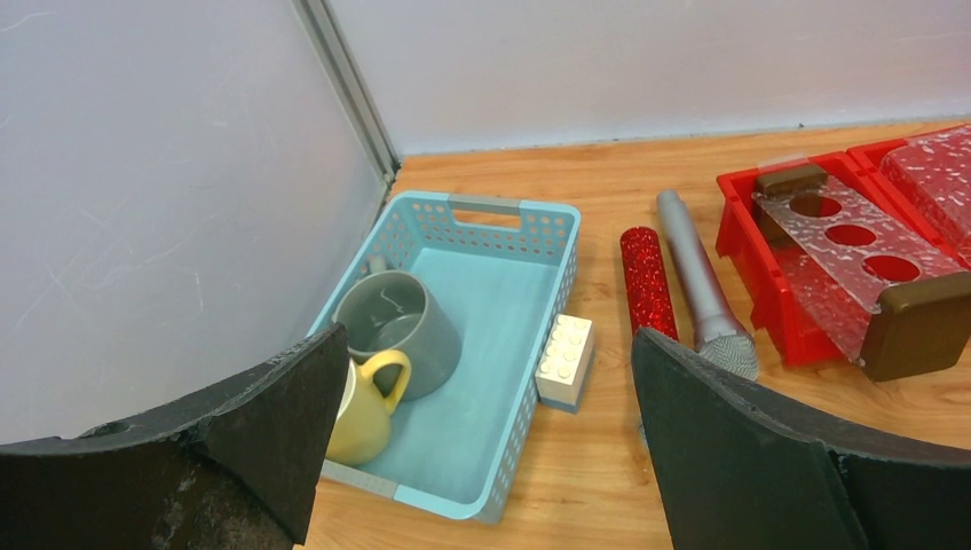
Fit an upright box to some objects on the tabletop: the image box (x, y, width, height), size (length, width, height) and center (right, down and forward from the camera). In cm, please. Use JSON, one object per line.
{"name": "white toy brick", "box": [535, 314, 59, 100], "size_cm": [6.6, 3.5, 6.3], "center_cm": [7.2, 8.0, 43.1]}

